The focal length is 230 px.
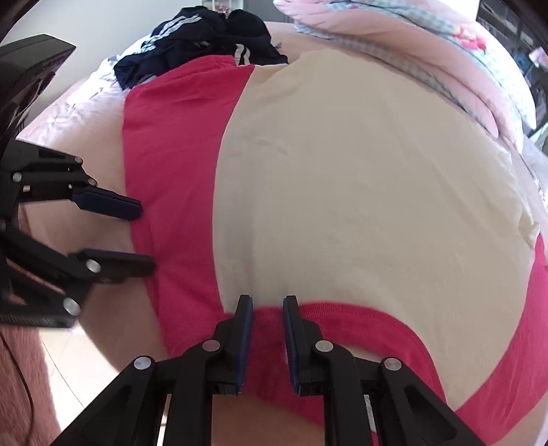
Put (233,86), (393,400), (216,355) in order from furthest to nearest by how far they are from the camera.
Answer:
1. (233,86)
2. (216,355)
3. (393,400)

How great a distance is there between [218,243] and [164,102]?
202 mm

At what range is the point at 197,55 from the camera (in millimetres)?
257

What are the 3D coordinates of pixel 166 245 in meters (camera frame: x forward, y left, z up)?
(0.132, 0.069, -0.014)

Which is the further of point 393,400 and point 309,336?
point 309,336

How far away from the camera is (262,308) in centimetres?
11.3

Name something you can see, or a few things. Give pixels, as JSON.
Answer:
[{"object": "pillows", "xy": [398, 31]}]

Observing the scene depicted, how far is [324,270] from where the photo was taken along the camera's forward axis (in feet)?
0.412

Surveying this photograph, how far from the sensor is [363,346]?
10.0 centimetres

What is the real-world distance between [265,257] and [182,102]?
0.663 ft

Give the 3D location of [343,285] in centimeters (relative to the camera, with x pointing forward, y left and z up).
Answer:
(12.1, -4.0, -3.5)

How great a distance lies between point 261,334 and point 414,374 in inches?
3.02

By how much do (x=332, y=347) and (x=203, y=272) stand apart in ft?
0.279

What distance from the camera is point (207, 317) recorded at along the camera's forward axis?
11.1cm

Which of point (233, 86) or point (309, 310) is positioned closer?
point (309, 310)

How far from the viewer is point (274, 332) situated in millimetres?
105

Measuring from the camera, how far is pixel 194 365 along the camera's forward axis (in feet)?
0.193

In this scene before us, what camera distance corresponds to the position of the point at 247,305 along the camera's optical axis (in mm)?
98
